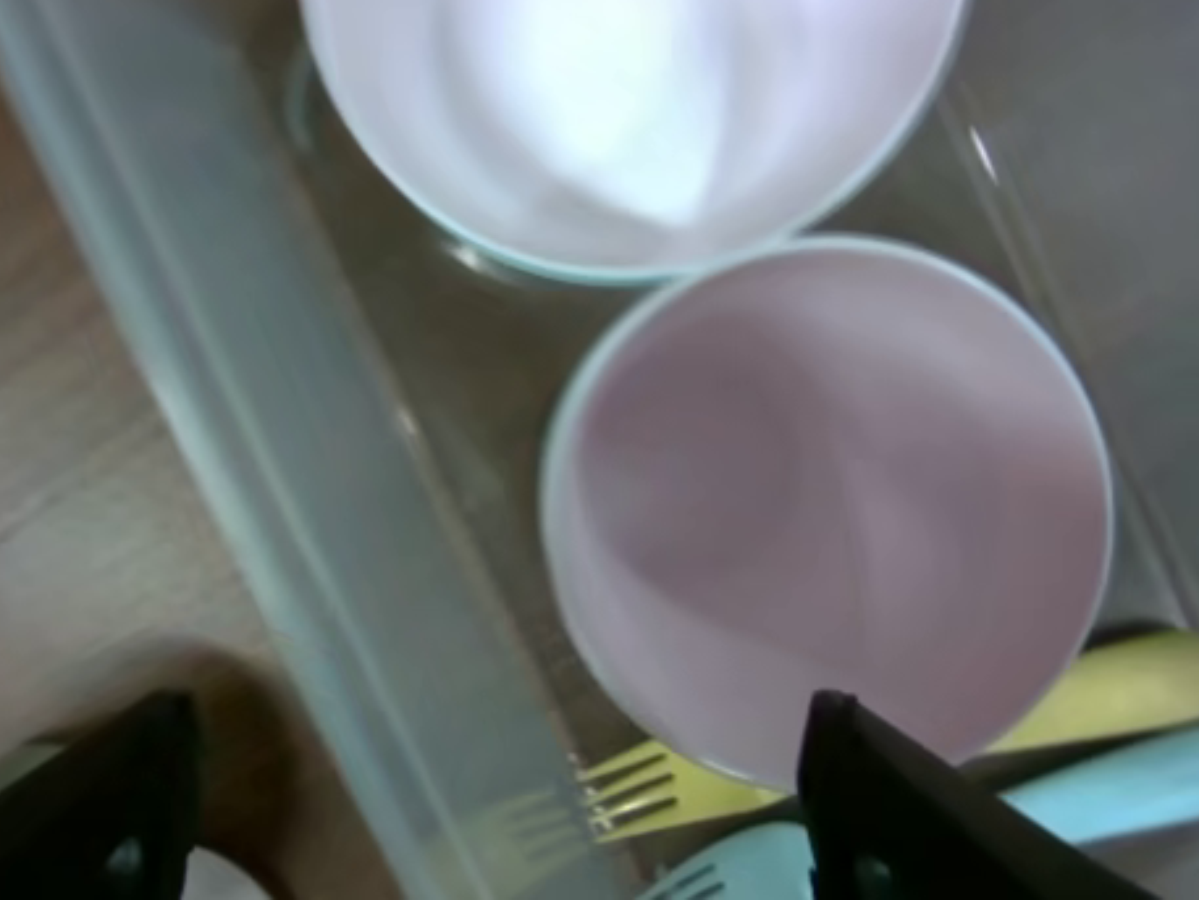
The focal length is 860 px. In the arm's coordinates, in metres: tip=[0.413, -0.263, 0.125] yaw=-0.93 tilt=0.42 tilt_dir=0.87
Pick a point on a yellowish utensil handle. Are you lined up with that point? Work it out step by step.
Yellowish utensil handle: pixel (1142, 686)
Where the gripper would land: (552, 536)
Offset right in the picture: about 0.146 m
Offset up in the picture: about -0.033 m
Picture right, in the arm's axes = (cos(yaw), sin(yaw)) = (cos(-0.93), sin(-0.93)) = (0.598, -0.802)
Picture up, in the arm's axes = (-sin(yaw), cos(yaw)) = (0.802, 0.598)
Move = offset right * picture right + offset up * picture up = 0.146 * (0.598, -0.802) + (-0.033) * (0.802, 0.598) = (0.061, -0.137) m
New position = tip + move = (0.413, -0.263) + (0.061, -0.137) = (0.474, -0.400) m
Distance to move = sqrt(0.061^2 + (-0.137)^2) = 0.150 m
Lined up (within 0.02 m)? 0.150 >= 0.02, so no
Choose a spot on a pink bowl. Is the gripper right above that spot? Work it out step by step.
Pink bowl: pixel (827, 491)
Where the gripper would land: (552, 536)
Offset right in the picture: about 0.069 m
Offset up in the picture: about 0.014 m
Picture right, in the arm's axes = (cos(yaw), sin(yaw)) = (cos(-0.93), sin(-0.93)) = (0.598, -0.802)
Picture up, in the arm's axes = (-sin(yaw), cos(yaw)) = (0.802, 0.598)
Move = offset right * picture right + offset up * picture up = 0.069 * (0.598, -0.802) + 0.014 * (0.802, 0.598) = (0.052, -0.047) m
New position = tip + move = (0.413, -0.263) + (0.052, -0.047) = (0.465, -0.310) m
Distance to move = sqrt(0.052^2 + (-0.047)^2) = 0.070 m
Lined up (within 0.02 m)? 0.070 >= 0.02, so no
